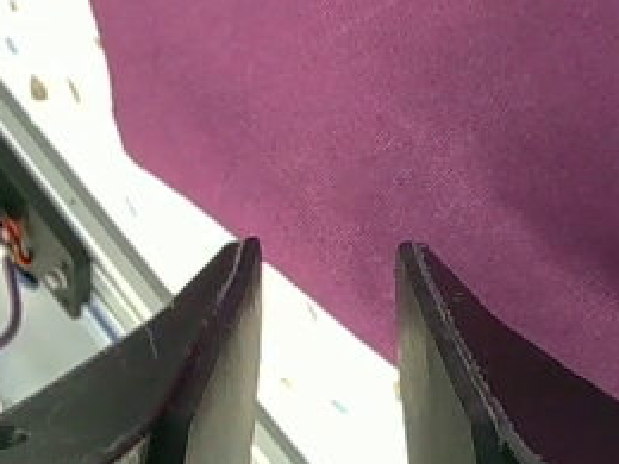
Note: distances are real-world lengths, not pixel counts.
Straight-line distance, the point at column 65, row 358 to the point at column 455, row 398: 590 mm.
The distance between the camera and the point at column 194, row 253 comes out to 397 mm.
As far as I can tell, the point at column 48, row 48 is 415 mm from the camera.
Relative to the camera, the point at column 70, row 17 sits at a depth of 382 mm.
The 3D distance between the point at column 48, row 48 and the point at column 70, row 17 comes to 39 mm.
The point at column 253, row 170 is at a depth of 208 mm.
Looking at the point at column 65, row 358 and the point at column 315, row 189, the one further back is the point at column 65, row 358.
